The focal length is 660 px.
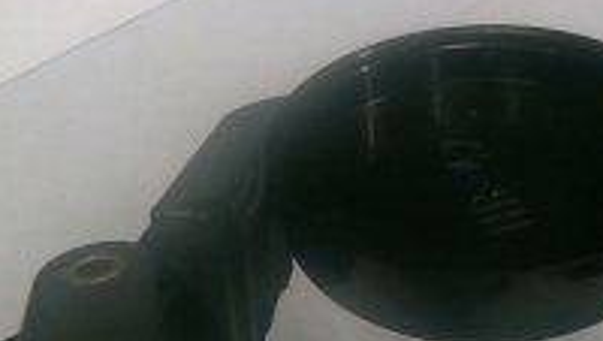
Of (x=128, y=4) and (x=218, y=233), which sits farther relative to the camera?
(x=128, y=4)

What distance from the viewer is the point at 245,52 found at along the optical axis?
0.192 metres

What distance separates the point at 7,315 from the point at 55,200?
2.7cm

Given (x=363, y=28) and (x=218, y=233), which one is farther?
(x=363, y=28)

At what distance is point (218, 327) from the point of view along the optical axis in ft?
0.247

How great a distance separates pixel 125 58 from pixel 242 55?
3.1 cm

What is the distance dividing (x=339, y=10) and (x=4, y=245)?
11.2 cm

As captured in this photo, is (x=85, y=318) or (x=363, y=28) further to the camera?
(x=363, y=28)

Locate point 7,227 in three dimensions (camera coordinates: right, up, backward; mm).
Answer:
(-64, -12, -159)

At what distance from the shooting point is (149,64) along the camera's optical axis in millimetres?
187

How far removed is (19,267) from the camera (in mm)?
154

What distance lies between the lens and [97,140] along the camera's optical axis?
17.3 centimetres

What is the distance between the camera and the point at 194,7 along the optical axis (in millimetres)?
201

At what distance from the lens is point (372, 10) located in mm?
206

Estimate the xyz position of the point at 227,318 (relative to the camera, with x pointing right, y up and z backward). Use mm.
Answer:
(-8, -16, -75)

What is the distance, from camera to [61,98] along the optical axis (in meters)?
0.179
